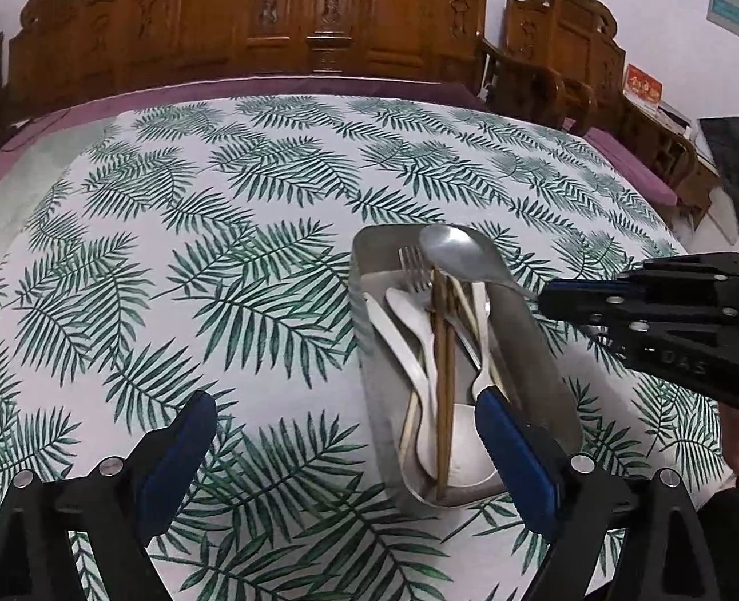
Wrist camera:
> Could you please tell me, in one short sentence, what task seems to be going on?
A gripper seems to be putting a spoon into a tray of utensils or taking it out.
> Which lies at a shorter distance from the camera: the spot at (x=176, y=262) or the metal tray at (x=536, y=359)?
metal tray
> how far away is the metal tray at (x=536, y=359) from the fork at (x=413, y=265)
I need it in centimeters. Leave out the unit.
13.2
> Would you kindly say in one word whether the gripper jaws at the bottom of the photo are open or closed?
Open
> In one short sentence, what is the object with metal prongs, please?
It is a fork.
